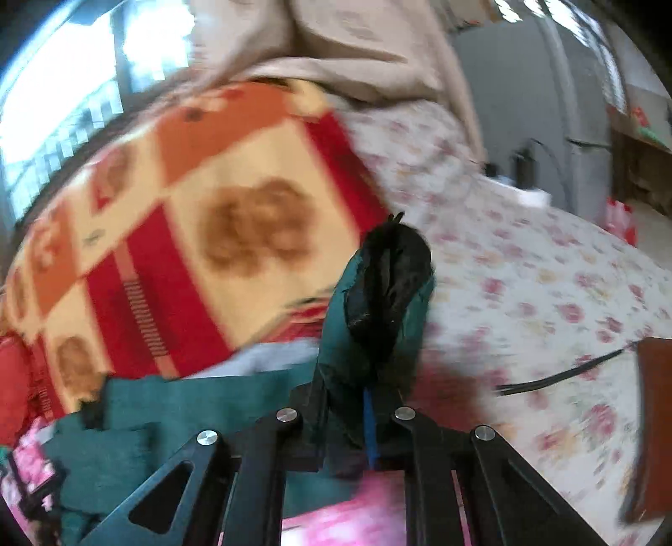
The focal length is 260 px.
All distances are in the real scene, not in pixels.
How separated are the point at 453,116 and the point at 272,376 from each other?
583 millimetres

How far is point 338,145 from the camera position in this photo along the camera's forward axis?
0.341 meters

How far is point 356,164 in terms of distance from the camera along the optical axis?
347 mm

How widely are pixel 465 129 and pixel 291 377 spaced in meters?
0.657

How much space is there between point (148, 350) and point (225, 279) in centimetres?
19.4

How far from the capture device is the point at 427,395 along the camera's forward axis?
20.4 cm

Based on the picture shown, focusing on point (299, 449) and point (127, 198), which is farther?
point (127, 198)

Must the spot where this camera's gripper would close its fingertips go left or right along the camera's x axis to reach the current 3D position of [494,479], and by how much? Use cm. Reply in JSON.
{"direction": "right", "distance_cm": 4.0}

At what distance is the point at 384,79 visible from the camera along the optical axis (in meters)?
0.337

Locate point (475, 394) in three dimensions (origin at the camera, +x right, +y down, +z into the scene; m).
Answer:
(0.116, 0.082, 0.186)

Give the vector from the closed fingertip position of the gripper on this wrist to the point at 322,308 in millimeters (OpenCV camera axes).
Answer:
(-20, -22, 197)

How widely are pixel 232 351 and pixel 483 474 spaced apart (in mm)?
360

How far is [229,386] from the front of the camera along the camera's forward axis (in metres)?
0.242

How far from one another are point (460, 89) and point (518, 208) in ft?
1.330

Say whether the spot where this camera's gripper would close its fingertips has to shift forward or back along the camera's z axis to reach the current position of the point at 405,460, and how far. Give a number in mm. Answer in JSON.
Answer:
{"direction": "back", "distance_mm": 65}

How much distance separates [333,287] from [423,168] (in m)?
0.281

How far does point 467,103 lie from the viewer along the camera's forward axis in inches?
18.82

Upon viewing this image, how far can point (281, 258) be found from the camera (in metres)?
0.349

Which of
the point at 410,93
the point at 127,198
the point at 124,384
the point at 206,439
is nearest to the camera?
the point at 206,439

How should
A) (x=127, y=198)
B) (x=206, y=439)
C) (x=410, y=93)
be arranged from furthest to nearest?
(x=410, y=93)
(x=127, y=198)
(x=206, y=439)

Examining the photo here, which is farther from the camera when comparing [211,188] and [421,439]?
[211,188]

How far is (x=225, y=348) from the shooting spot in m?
0.351

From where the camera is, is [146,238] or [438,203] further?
[438,203]

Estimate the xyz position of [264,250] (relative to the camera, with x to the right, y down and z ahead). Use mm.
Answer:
(-103, -66, 353)

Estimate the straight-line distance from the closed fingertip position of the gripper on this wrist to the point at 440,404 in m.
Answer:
0.119

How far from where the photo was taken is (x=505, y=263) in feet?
0.920

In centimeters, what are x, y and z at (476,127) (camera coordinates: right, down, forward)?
(35.1, -43.1, 48.4)
